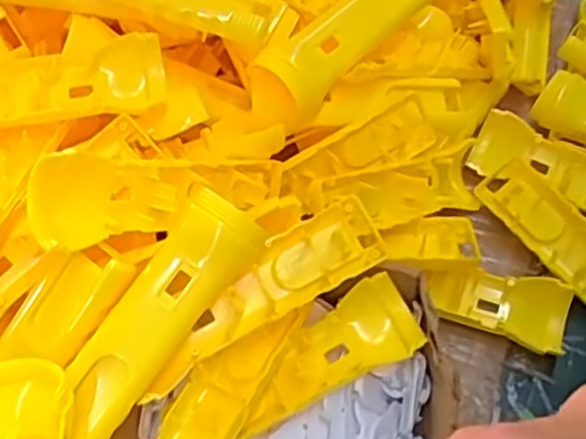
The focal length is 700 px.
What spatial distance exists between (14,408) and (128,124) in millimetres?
166

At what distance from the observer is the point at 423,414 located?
16.89 inches

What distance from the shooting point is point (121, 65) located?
42.4 centimetres

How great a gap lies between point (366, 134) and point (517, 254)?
0.144 meters

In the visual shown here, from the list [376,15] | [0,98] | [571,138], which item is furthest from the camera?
[571,138]

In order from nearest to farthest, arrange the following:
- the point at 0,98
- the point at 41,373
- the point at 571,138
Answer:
the point at 41,373
the point at 0,98
the point at 571,138

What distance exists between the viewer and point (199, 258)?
374 millimetres

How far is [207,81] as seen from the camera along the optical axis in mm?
487

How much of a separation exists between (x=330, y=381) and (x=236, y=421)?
6.0 cm

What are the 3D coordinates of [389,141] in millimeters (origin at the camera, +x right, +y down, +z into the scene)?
(66, -54, 481)

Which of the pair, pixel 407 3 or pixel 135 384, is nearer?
pixel 135 384

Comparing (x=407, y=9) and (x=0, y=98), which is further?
(x=407, y=9)

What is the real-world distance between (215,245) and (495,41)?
273mm

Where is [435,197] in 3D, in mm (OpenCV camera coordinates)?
(102, -16, 507)

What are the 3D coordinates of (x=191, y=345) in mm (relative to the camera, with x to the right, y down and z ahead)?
(-57, 70, 391)

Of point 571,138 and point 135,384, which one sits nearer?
point 135,384

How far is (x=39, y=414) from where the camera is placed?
353 millimetres

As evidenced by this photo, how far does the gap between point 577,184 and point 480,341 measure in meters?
0.147

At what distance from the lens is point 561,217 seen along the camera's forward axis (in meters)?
0.498

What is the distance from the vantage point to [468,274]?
1.557ft

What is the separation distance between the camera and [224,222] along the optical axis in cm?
37.2

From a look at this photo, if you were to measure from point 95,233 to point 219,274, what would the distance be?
0.231 feet

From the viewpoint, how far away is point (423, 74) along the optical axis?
0.503 meters
